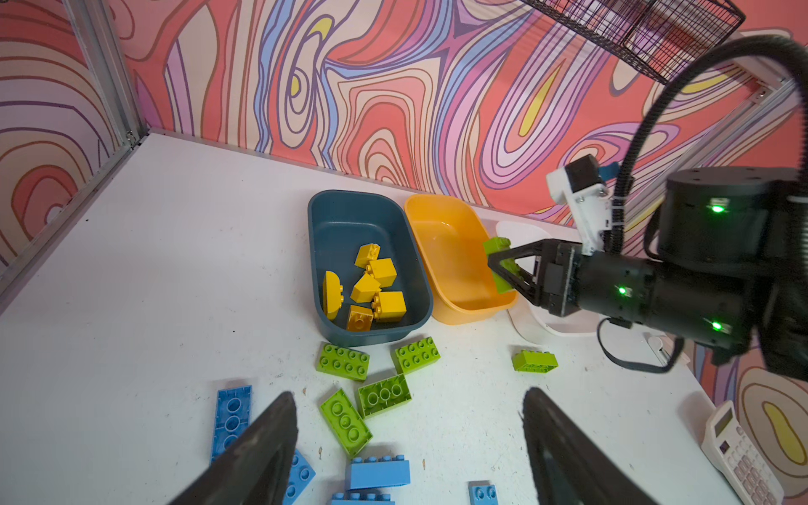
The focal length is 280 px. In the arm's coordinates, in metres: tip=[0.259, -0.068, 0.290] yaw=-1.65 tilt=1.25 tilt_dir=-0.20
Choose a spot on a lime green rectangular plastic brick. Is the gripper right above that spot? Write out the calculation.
Lime green rectangular plastic brick: pixel (341, 414)
Spot straight below the gripper: (305, 498)
Gap right in the image ≈ 0.023 m
Gap up in the image ≈ 0.071 m
Image right, in the arm's axes = (cos(yaw), sin(yaw)) = (cos(-1.65), sin(-1.65)) = (-0.079, -0.997)
Image up, in the arm's axes = (-sin(yaw), cos(yaw)) = (0.997, -0.079)
Move = gap right · image right + gap up · image up = 0.023 · (-0.079, -0.997) + 0.071 · (0.997, -0.079) = (0.069, -0.029) m
New position = tip + move = (0.259, -0.068) + (0.069, -0.029) = (0.328, -0.097) m
Distance to move = √(0.069² + (-0.029)²) = 0.075 m
Lined up (within 0.02 m)? 0.075 ≥ 0.02, so no
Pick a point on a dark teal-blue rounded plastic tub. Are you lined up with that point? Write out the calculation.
Dark teal-blue rounded plastic tub: pixel (352, 219)
Spot straight below the gripper: (305, 498)
Gap right in the image ≈ -0.003 m
Gap up in the image ≈ 0.369 m
Image right, in the arm's axes = (cos(yaw), sin(yaw)) = (cos(-1.65), sin(-1.65)) = (-0.079, -0.997)
Image up, in the arm's axes = (-sin(yaw), cos(yaw)) = (0.997, -0.079)
Move = gap right · image right + gap up · image up = -0.003 · (-0.079, -0.997) + 0.369 · (0.997, -0.079) = (0.368, -0.026) m
New position = tip + move = (0.259, -0.068) + (0.368, -0.026) = (0.627, -0.094) m
Distance to move = √(0.368² + (-0.026)²) = 0.369 m
Lined up (within 0.02 m)? 0.369 ≥ 0.02, so no
